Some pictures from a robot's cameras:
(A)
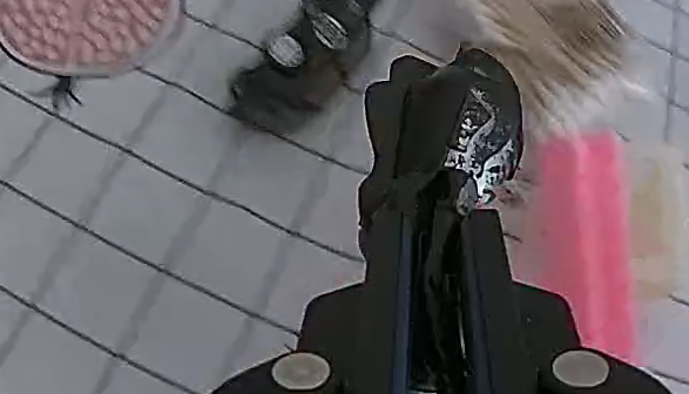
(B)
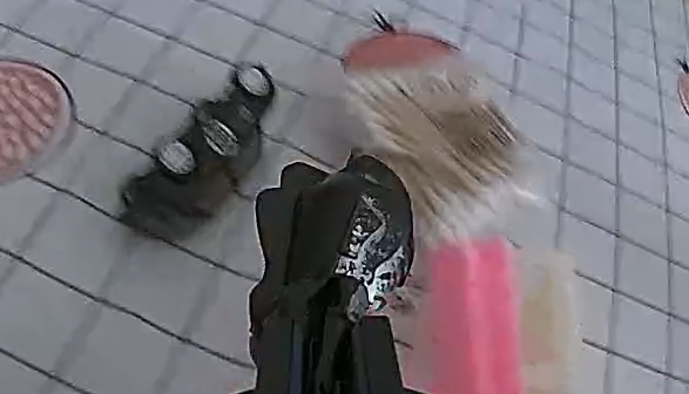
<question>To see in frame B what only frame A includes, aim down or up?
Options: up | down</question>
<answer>down</answer>
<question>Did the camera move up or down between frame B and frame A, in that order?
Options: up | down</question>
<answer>down</answer>
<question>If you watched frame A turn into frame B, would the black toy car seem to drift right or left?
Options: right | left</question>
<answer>left</answer>
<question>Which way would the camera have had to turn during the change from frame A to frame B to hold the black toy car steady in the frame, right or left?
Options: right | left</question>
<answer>left</answer>
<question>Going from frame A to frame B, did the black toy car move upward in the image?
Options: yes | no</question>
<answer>no</answer>
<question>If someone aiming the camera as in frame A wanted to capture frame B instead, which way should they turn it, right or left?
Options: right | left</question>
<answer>right</answer>
